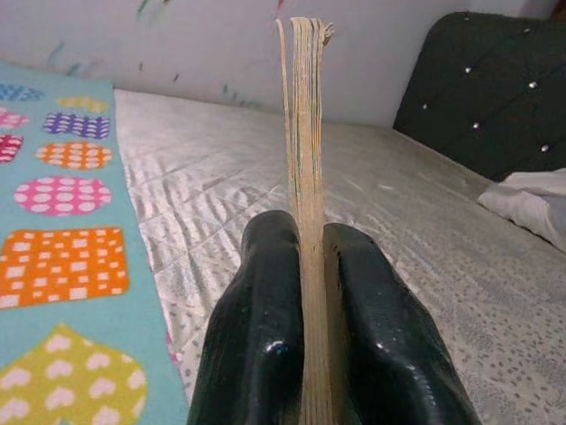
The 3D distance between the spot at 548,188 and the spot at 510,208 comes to 0.101 meters.
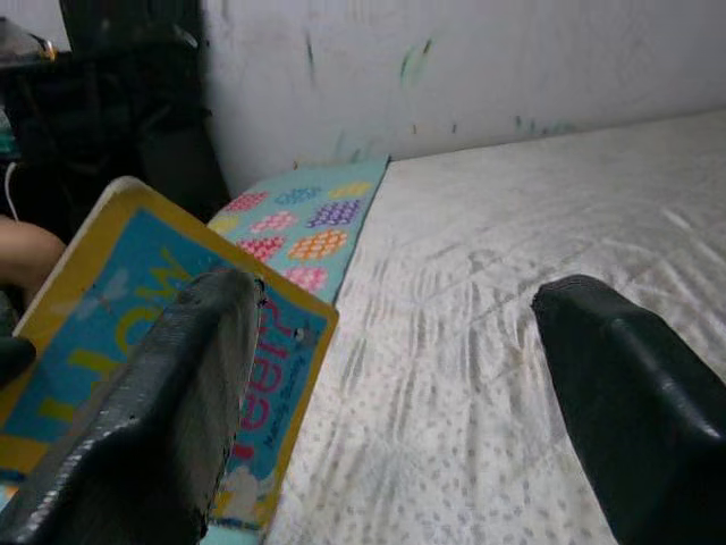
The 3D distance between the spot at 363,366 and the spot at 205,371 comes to 0.519 meters.
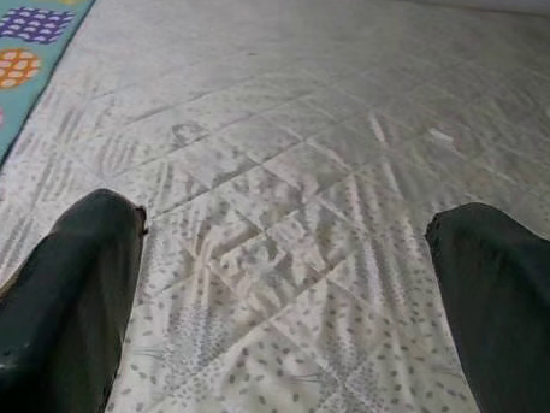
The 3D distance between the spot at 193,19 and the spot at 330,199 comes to 0.586 meters.
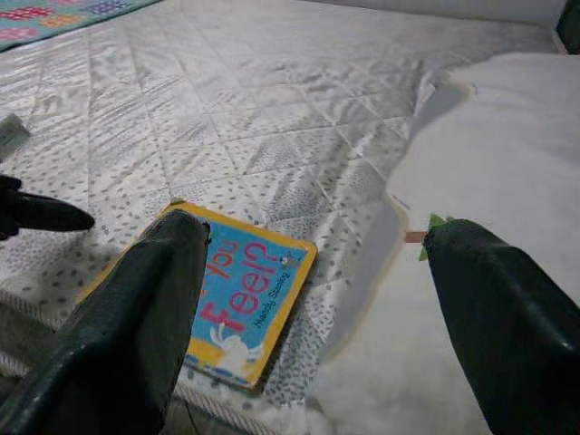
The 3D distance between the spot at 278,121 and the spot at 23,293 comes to 0.434 meters.
